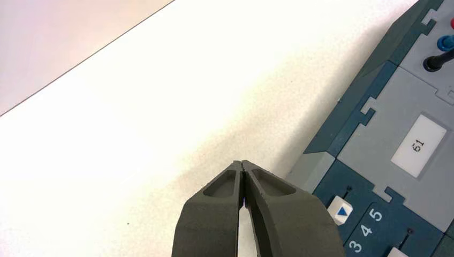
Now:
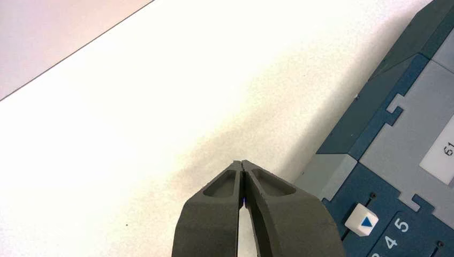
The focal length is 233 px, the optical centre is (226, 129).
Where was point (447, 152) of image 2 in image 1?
[415, 148]
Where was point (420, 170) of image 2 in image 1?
[391, 165]
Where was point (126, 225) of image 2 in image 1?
[127, 223]
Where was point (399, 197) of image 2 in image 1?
[373, 190]
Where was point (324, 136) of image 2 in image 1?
[311, 137]
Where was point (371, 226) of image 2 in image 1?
[346, 215]
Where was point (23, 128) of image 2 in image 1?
[32, 134]
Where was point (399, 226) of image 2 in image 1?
[373, 216]
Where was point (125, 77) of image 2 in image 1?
[126, 86]
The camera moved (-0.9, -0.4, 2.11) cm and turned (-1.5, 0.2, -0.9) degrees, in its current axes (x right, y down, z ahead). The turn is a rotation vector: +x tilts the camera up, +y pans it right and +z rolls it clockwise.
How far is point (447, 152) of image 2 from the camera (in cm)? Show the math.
Same point in image 1: (415, 148)
Lens distortion: small
Without the rotation = (415, 148) rotated by (1.5, -0.2, 0.9) degrees = (413, 145)
Shift in x = 413 − 447 = -34 px
Pixels from centre = 413 − 226 = 187 px
Depth = (focal length × move right − pixels from centre × move ahead) ÷ shift = (233 × (-0.9) − 187 × 2.11) ÷ (-34) = (-209.7 − 394.57) ÷ (-34) = -604.27 ÷ (-34) = 17.8 cm
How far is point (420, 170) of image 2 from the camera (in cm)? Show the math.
Same point in image 1: (391, 165)
Lens distortion: small
Without the rotation = (391, 165) rotated by (1.5, -0.2, 0.9) degrees = (389, 161)
Shift in x = 389 − 420 = -31 px
Pixels from centre = 389 − 226 = 163 px
Depth = (focal length × move right − pixels from centre × move ahead) ÷ shift = (233 × (-0.9) − 163 × 2.11) ÷ (-31) = (-209.7 − 343.93) ÷ (-31) = -553.63 ÷ (-31) = 17.9 cm
